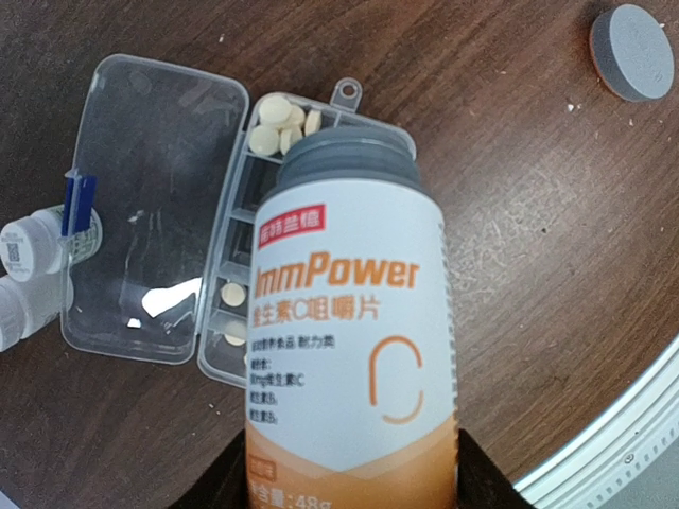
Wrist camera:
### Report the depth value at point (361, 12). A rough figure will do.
5 inches

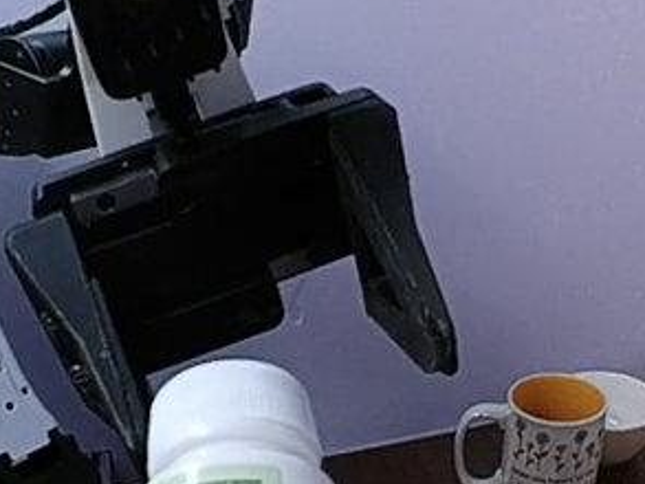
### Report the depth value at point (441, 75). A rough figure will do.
29 inches

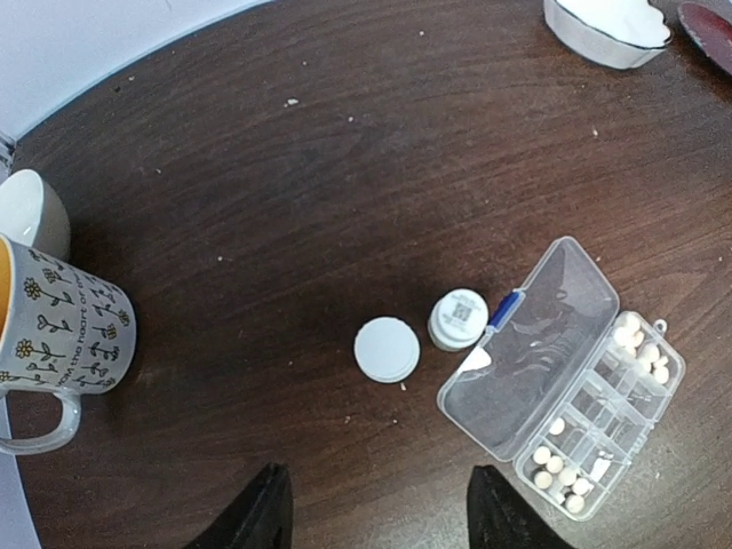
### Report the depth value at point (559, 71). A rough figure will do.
11 inches

